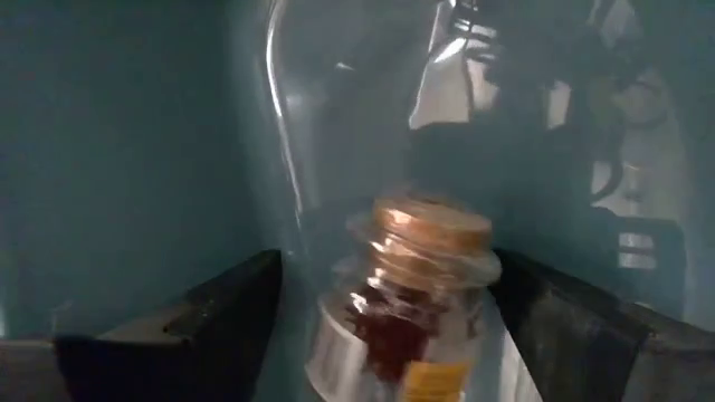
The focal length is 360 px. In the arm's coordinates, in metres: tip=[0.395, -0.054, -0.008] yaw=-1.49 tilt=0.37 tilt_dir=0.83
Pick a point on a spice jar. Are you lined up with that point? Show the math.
Spice jar: pixel (393, 353)
Going straight down, the gripper lands at: (393, 267)
Gap right in the image ≈ 0.005 m
Gap up in the image ≈ -0.012 m
Image right, in the arm's axes = (cos(yaw), sin(yaw)) = (cos(-1.49), sin(-1.49)) = (0.081, -0.997)
Image up, in the arm's axes = (-sin(yaw), cos(yaw)) = (0.997, 0.081)
Move = gap right * image right + gap up * image up = 0.005 * (0.081, -0.997) + (-0.012) * (0.997, 0.081) = (-0.012, -0.006) m
Target = tip + move = (0.395, -0.054) + (-0.012, -0.006) = (0.383, -0.060) m
Length of the move = sqrt((-0.012)^2 + (-0.006)^2) = 0.013 m
Lined up (within 0.02 m)? 0.013 < 0.02, so yes
